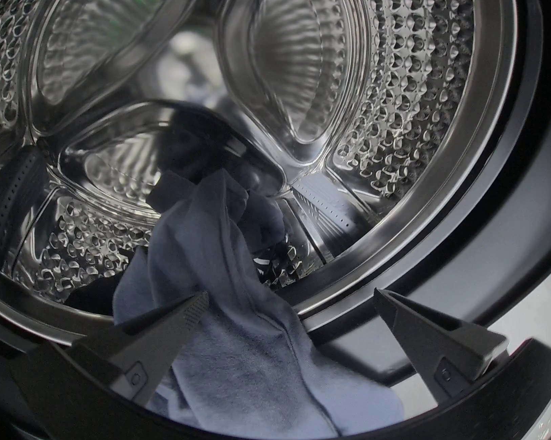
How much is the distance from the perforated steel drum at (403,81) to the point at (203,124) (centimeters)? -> approx. 26.5 cm
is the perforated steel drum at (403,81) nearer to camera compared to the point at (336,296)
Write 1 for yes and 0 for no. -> 0
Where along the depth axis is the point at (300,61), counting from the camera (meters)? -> approx. 0.185 m
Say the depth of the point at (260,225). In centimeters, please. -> approx. 24.9 cm
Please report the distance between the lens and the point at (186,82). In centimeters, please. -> approx. 15.5 cm
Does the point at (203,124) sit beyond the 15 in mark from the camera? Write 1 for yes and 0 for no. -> 0
